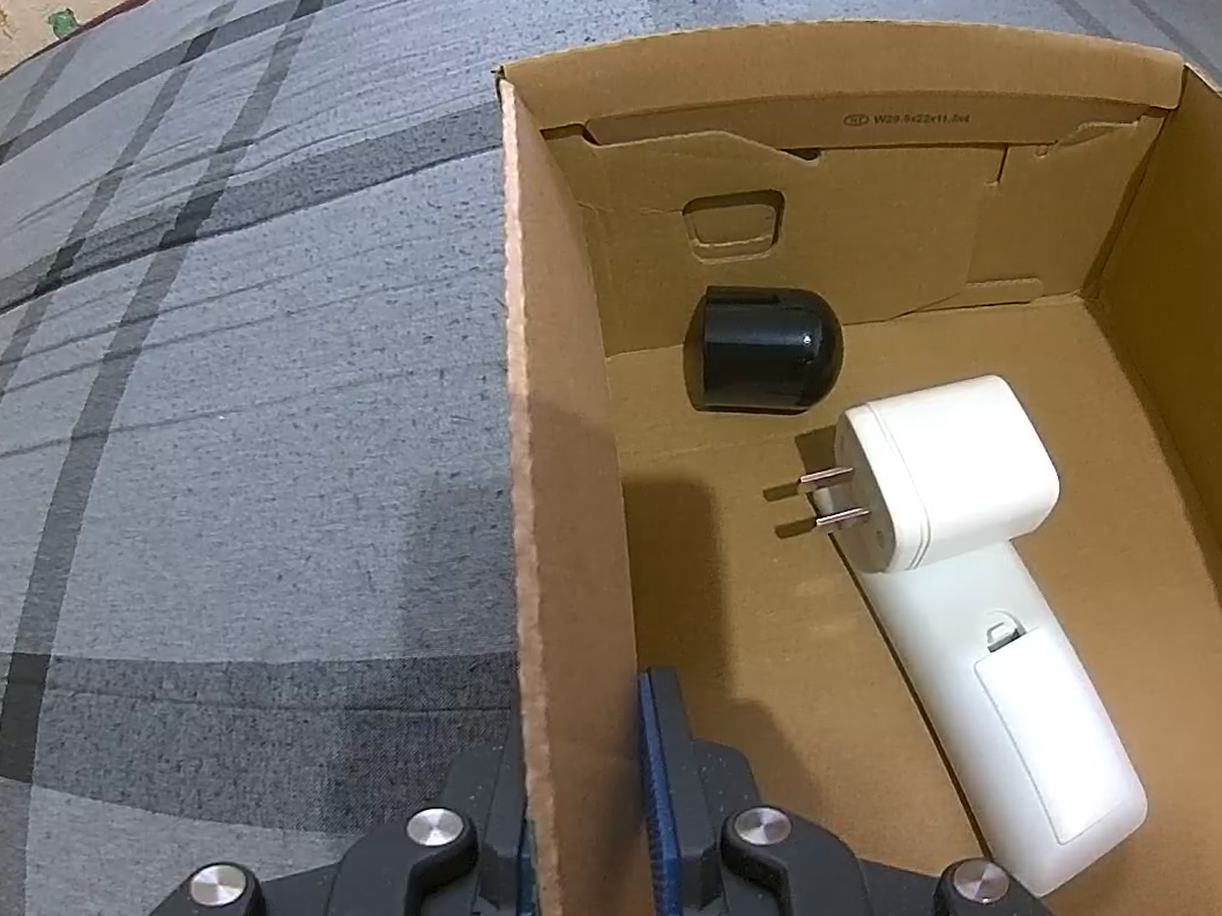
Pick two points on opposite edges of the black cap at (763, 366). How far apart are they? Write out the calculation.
Real span ~ 3.8 cm
Edge pixels: (762, 413), (765, 289)
Span in the image = sqrt((765 - 762)**2 + (413 - 289)**2) = 124 px
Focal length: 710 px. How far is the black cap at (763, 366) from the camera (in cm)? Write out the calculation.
Distance from the camera = focal length * real span / span in the image = 710 * 3.8 / 124 = 21.8 cm
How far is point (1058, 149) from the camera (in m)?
0.169
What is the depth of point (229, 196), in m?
0.348
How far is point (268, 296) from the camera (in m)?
0.297
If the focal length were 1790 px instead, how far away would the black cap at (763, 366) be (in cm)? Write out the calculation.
Distance from the camera = focal length * real span / span in the image = 1790 * 3.8 / 124 = 54.9 cm
